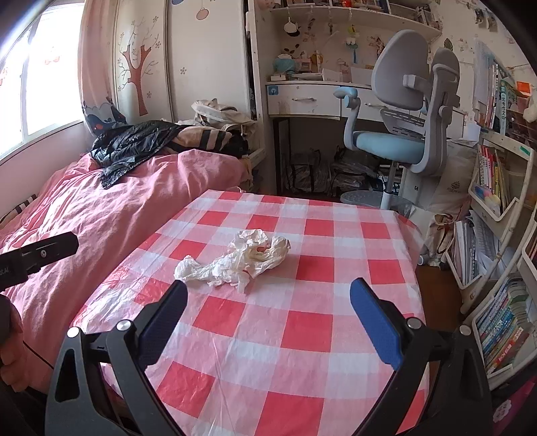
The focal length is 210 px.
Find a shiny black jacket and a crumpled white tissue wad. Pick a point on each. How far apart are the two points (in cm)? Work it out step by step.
Shiny black jacket: at (134, 141), depth ≈ 75.5 cm
Crumpled white tissue wad: at (234, 260), depth ≈ 28.2 cm
Difference in the image plane ≈ 72.7 cm
Depth difference = 75.5 − 28.2 = 47.3 cm
Distance = √(difference in the image plane² + depth difference²) = √(72.7² + 47.3²) = 86.7 cm
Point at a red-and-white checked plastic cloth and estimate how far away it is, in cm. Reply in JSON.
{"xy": [302, 329], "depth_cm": 22.1}
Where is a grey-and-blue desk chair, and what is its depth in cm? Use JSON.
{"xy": [402, 116], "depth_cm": 52.5}
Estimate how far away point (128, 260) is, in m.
0.33
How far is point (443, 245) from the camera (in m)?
0.70
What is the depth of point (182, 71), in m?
0.98
